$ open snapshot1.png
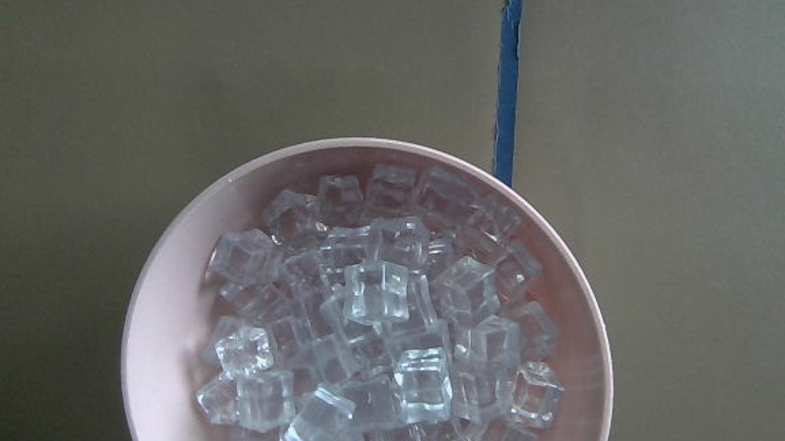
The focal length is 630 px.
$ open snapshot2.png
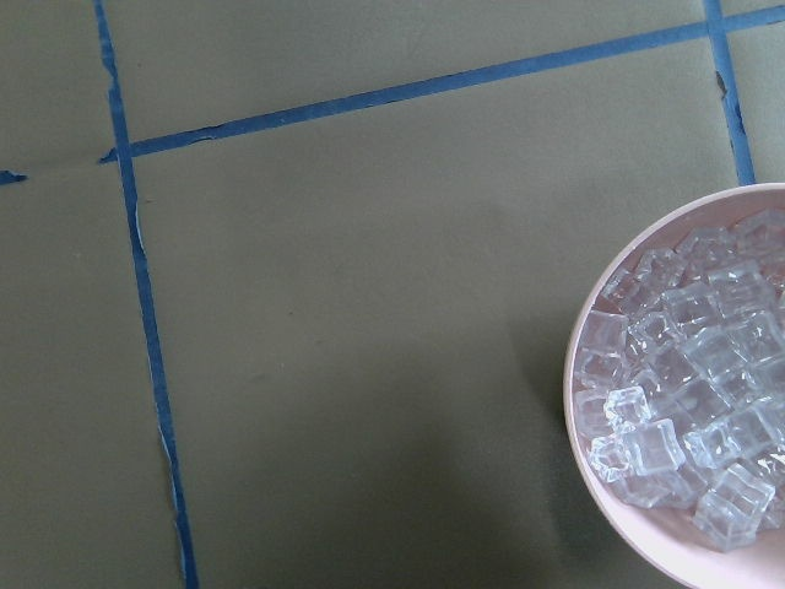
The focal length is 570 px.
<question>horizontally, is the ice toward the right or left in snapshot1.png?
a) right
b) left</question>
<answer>b</answer>
